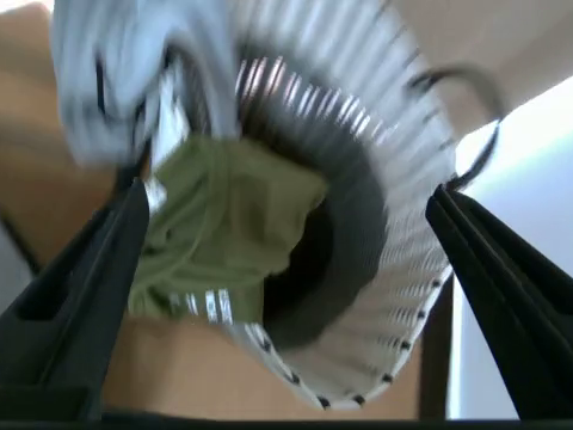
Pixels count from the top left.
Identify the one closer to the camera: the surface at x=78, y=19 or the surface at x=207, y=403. The surface at x=78, y=19
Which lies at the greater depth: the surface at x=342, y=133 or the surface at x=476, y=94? The surface at x=476, y=94
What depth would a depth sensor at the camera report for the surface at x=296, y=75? Approximately 63.6cm
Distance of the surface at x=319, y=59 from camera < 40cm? No
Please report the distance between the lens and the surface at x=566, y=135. Approximately 72.8cm
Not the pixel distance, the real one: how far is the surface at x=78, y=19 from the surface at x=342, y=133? Approximately 43.3cm
